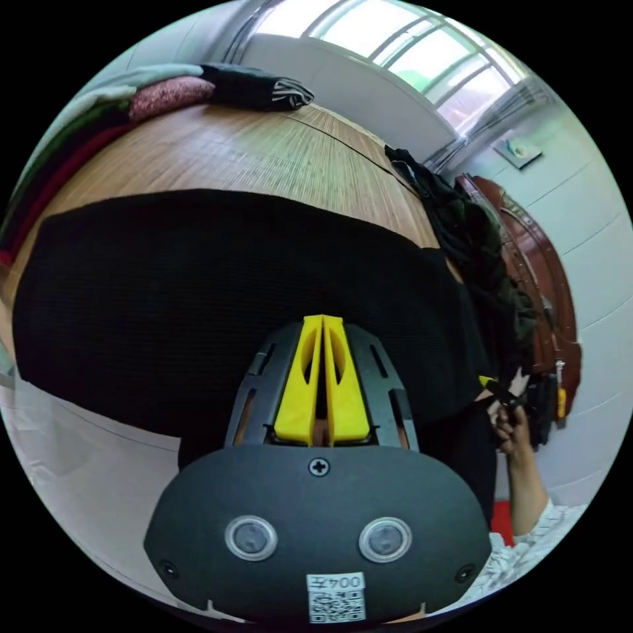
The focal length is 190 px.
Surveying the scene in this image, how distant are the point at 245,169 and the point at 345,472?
0.406 m

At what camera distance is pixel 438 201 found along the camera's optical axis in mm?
696

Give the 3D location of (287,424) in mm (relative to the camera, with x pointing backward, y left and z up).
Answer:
(-63, 12, -38)

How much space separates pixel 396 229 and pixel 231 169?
0.399 m

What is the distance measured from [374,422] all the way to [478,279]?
83.0cm

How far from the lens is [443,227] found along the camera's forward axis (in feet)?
2.166

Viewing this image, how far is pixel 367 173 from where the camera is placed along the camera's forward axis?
498 millimetres

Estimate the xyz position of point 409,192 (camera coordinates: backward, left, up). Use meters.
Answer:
(-0.664, -0.409, 0.586)

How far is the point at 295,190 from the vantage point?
0.287 m

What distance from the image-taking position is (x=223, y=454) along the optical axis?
46mm

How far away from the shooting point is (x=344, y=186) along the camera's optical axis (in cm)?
37.8

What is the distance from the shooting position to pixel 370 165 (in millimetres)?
565

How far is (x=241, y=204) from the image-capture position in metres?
0.167

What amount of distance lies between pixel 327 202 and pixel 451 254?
1.942 feet

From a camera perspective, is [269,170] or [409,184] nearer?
[269,170]

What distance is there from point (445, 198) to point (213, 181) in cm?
100.9

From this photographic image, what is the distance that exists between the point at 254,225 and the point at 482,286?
82.1 centimetres

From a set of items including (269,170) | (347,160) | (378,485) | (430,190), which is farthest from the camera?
(430,190)

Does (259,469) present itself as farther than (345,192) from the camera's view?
No

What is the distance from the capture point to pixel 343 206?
33.9 cm

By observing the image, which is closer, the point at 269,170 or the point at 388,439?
the point at 388,439

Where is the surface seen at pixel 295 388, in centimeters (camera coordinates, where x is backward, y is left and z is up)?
(-7.7, 1.0, -2.8)

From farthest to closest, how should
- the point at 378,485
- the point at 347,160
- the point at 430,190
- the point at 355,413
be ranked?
the point at 430,190
the point at 347,160
the point at 355,413
the point at 378,485
